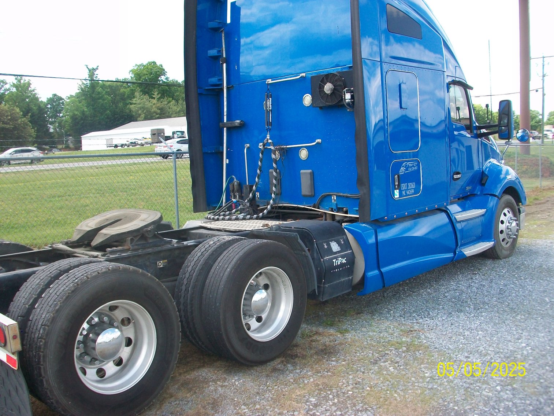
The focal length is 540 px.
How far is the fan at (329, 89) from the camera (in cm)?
560.0
